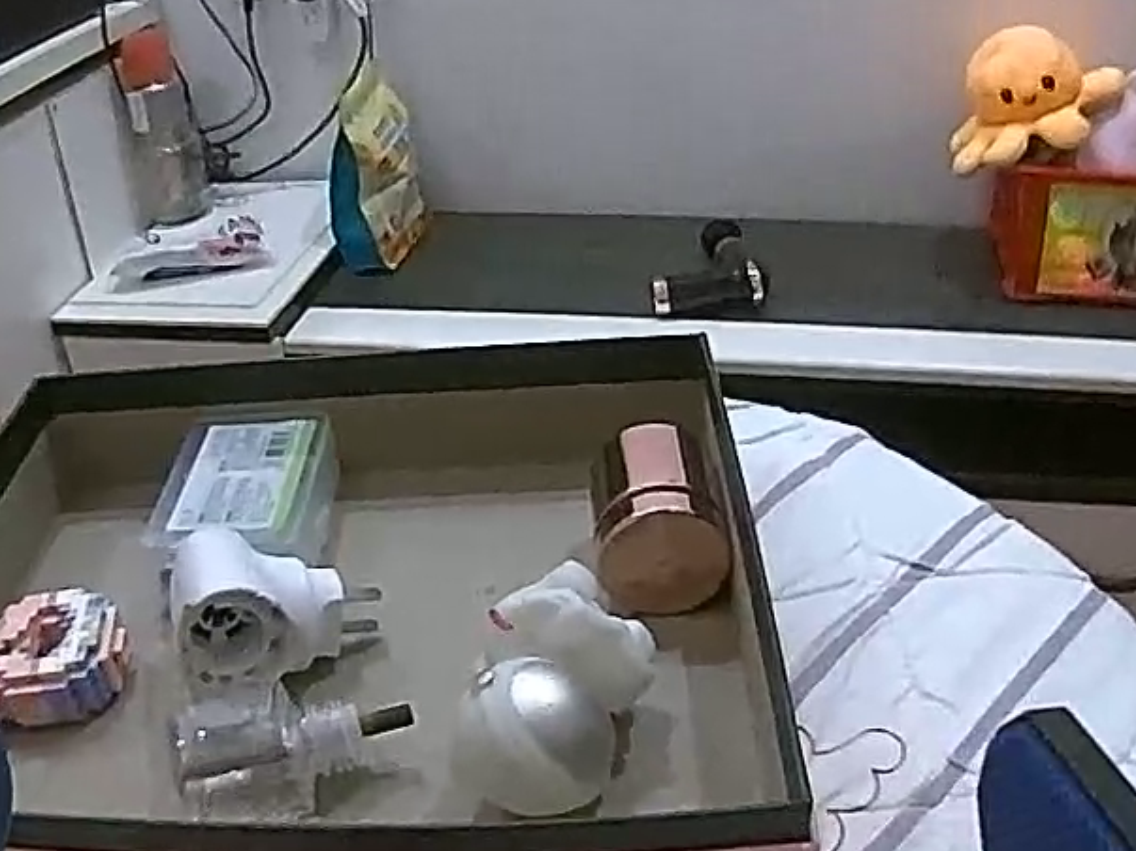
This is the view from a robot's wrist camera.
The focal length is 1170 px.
The rose-gold jar at pixel column 660, row 524 is roughly 43 millimeters across.
The actual length of the rose-gold jar at pixel column 660, row 524 is close to 67 millimeters.
The direct distance between the red box at pixel column 1069, row 234 and the rose-gold jar at pixel column 660, row 524 works out to 988 millimeters.
Of the rose-gold jar at pixel column 660, row 524 and the red box at pixel column 1069, row 234, the one nearer the lens is the rose-gold jar.
